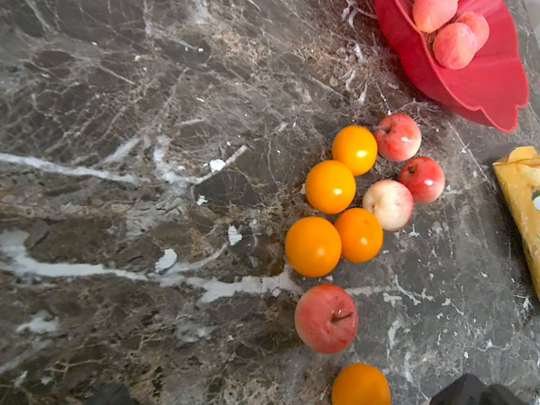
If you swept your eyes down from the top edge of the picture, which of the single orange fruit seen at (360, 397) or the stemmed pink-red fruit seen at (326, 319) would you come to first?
the stemmed pink-red fruit
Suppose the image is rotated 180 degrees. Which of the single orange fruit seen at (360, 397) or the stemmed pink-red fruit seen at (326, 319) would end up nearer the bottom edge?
the stemmed pink-red fruit
